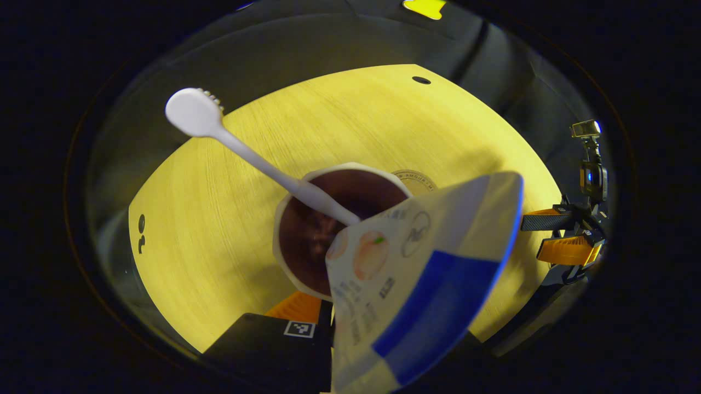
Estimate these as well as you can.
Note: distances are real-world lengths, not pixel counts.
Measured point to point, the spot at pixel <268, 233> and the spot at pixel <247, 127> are 9.0 inches apart.
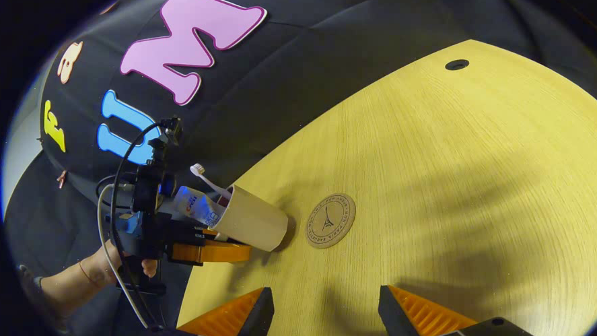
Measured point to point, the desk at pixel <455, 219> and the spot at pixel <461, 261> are 1.8 inches apart.
